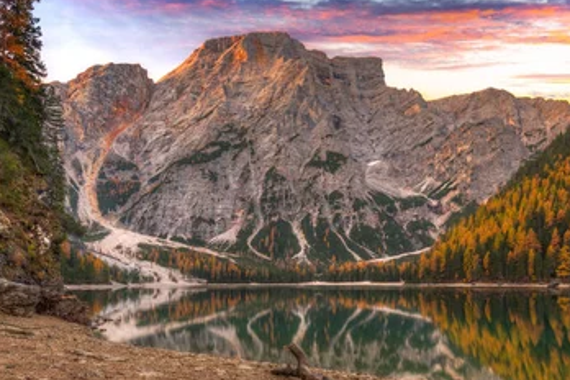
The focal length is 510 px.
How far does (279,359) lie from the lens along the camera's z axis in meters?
35.1

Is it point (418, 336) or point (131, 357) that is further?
point (418, 336)

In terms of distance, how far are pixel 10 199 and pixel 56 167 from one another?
800 inches

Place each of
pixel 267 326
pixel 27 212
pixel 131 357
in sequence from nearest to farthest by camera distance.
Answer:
pixel 131 357, pixel 27 212, pixel 267 326

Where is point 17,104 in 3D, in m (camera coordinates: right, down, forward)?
(-28.06, -8.86, 53.59)

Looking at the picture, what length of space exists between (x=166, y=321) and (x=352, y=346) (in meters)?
35.5

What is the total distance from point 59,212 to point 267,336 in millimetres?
27664

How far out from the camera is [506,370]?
3137 cm

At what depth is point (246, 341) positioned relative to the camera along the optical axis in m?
49.7

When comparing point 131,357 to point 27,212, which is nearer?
point 131,357

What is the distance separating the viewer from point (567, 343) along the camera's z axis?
1627 inches

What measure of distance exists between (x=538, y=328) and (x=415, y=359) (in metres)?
22.7

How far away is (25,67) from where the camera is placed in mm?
56977

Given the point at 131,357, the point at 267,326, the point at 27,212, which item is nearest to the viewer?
the point at 131,357

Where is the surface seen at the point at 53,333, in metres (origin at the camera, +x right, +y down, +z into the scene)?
(-10.24, 6.35, 21.77)

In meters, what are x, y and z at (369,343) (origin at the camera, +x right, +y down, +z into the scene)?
(8.11, 14.83, 47.95)

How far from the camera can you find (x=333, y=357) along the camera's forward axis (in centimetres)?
3880

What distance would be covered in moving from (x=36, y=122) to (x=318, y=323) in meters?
43.6

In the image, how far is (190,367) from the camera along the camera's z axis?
1607 centimetres

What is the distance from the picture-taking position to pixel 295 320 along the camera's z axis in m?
75.2

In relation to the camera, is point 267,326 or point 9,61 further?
point 267,326

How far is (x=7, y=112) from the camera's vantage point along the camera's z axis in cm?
5249

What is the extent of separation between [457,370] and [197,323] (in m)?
45.7
